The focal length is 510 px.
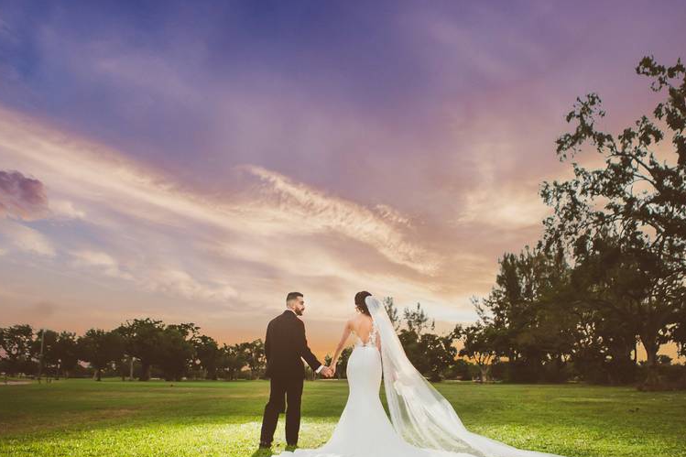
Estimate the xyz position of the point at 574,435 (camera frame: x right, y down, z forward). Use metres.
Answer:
(5.52, 4.93, 11.99)

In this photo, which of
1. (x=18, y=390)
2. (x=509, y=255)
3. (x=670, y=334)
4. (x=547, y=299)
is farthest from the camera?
(x=509, y=255)

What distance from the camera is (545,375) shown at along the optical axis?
219ft

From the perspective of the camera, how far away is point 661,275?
93.9 ft

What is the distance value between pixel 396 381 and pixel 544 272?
57.9 meters

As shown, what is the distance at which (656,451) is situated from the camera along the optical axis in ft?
31.3

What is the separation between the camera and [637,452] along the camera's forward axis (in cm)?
942

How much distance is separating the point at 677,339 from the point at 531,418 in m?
46.9

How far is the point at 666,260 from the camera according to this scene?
28980 millimetres

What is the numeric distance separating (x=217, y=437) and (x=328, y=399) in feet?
55.6

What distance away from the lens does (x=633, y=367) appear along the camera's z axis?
55611 mm

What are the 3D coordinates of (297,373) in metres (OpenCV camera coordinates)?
(-0.90, 2.88, 10.15)

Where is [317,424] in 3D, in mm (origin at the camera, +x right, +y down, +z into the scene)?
(-716, 5566, 14454)

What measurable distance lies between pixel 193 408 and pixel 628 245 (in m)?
24.4

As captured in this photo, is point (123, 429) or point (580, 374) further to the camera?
point (580, 374)

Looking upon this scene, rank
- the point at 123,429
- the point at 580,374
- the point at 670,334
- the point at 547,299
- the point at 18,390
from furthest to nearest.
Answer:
the point at 580,374 → the point at 670,334 → the point at 547,299 → the point at 18,390 → the point at 123,429

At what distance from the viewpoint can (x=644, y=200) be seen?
27.8 m

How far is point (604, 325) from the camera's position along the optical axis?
53115mm

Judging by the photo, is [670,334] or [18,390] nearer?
[18,390]

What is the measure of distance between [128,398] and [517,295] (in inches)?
2376

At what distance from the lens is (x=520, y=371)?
2743 inches

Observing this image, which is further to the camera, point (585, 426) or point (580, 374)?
point (580, 374)

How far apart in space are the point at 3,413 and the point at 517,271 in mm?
69057
